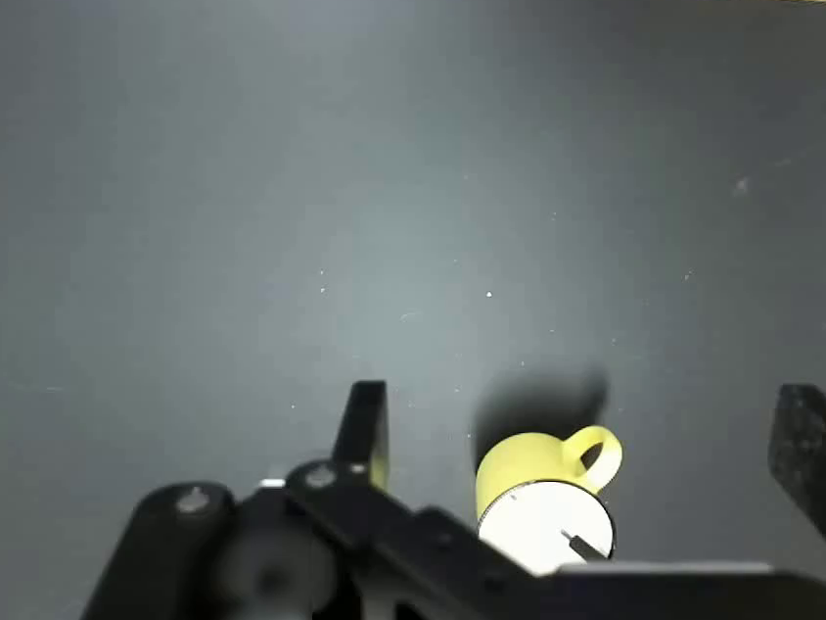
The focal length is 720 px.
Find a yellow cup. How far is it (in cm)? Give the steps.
Position in the image: (530, 457)
Edges: (477, 481), (620, 450)
Size in the image = √((620 − 477)² + (481 − 450)²) = 146 px
Real size ≈ 10.8 cm
Depth = focal length × real size ÷ size in the image = 720 × 10.8 ÷ 146 = 53.3 cm
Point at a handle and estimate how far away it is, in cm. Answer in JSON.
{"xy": [591, 436], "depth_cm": 52.8}
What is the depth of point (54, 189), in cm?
49.1
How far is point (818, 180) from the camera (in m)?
0.508
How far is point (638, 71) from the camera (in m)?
0.481
